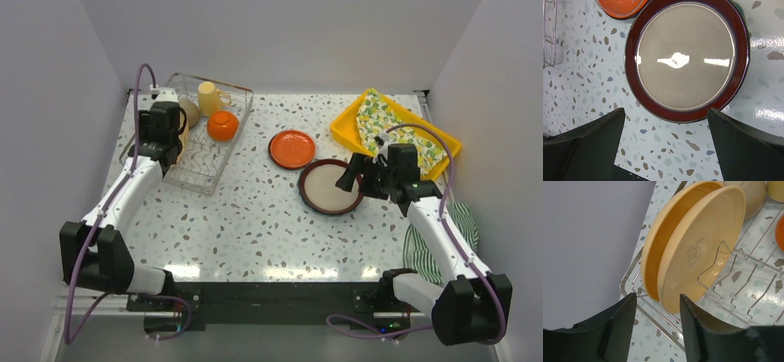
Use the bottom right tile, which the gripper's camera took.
<question>How far is the tan plate at <693, 253> from me, looking through this camera (inches)?</question>
<answer>9.0 inches</answer>
<question>Which object has the greater depth, the surface at <710, 318> or the surface at <599, 232>?</question>
<answer>the surface at <599, 232></answer>
<question>How far away does the surface at <762, 305> sit from the point where this was shot (inches)?</question>
<answer>10.9 inches</answer>
<question>From this vantage point, how far off is the surface at <673, 227> (inches)?</question>
<answer>6.7 inches</answer>
<question>Estimate how far from the lens the surface at <729, 322> is. Use inches.</question>
<answer>11.6 inches</answer>
<question>How much distance separates the camera from the surface at <565, 280> (inches)?</question>
<answer>12.2 inches</answer>
<question>Estimate the distance between the camera and the surface at <768, 217>. Use inches.</question>
<answer>11.7 inches</answer>
